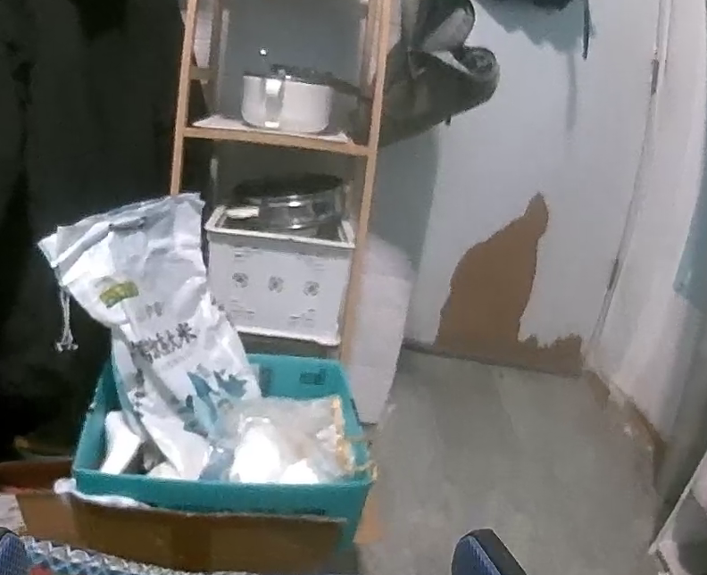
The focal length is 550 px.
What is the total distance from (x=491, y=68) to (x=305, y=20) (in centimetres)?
41.3

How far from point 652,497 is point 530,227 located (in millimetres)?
874

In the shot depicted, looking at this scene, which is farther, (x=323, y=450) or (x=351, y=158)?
(x=351, y=158)

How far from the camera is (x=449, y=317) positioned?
5.835 feet

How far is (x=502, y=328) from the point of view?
5.909 feet

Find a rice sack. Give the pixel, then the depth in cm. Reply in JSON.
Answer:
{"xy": [168, 352], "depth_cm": 64.6}

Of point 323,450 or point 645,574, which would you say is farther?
point 645,574

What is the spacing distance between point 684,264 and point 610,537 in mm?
865

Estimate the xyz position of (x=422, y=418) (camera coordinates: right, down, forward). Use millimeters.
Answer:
(189, 338, 1429)

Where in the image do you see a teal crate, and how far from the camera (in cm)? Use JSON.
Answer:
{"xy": [228, 501], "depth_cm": 56.9}

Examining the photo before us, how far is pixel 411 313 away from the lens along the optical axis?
1.769 metres

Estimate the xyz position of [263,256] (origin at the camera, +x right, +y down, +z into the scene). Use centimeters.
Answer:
(-13.0, -4.6, 80.4)

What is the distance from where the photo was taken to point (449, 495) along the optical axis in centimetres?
115.4

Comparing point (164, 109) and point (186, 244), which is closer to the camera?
point (186, 244)

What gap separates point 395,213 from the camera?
1.155 m

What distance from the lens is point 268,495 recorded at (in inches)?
22.76

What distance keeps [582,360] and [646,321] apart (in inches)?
12.47

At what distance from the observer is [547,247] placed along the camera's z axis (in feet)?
5.611

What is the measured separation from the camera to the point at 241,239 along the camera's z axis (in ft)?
2.600
